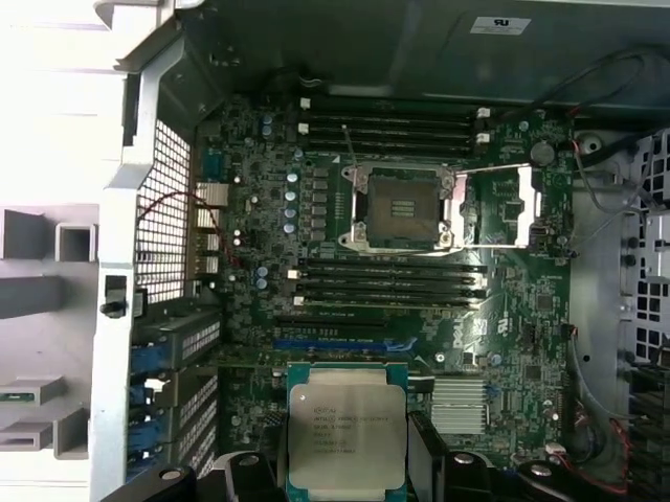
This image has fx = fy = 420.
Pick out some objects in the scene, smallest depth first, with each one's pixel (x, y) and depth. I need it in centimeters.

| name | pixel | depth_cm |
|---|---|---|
| blue expansion slot | [277, 344] | 33.2 |
| silver heat sink | [460, 406] | 33.4 |
| black RAM slot | [280, 321] | 33.5 |
| black RAM slot | [311, 264] | 33.6 |
| black RAM slot | [314, 300] | 33.7 |
| green computer motherboard | [434, 238] | 33.9 |
| black RAM slot | [313, 144] | 33.9 |
| black RAM slot | [334, 131] | 33.9 |
| black RAM slot | [391, 287] | 33.9 |
| black RAM slot | [391, 296] | 33.9 |
| black RAM slot | [414, 277] | 33.9 |
| metal CPU socket | [398, 209] | 34.0 |
| black RAM slot | [350, 118] | 34.0 |
| black RAM slot | [371, 137] | 34.1 |

